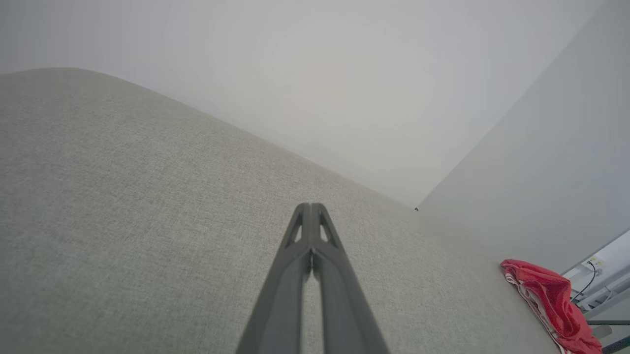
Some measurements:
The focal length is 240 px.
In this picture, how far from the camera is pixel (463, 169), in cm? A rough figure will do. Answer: Looks like 74 cm.
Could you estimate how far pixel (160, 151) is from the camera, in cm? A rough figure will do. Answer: Maybe 28 cm.
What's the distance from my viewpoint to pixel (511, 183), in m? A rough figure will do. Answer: Somewhere near 0.77 m.
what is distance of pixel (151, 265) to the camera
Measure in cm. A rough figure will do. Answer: Depth: 18 cm.
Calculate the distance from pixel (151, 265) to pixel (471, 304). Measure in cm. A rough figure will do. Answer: roughly 38 cm
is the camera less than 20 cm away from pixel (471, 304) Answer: no
